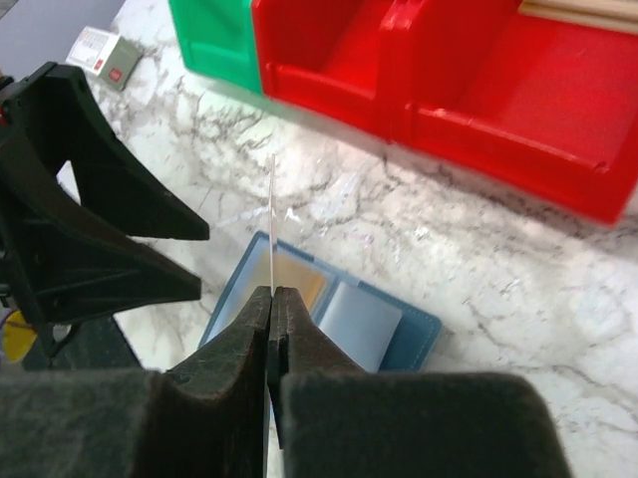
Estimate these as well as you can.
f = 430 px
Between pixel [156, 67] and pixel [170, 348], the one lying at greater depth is pixel [156, 67].
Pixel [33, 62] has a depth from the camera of 58.7 cm.
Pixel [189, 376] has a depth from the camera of 7.1 cm.
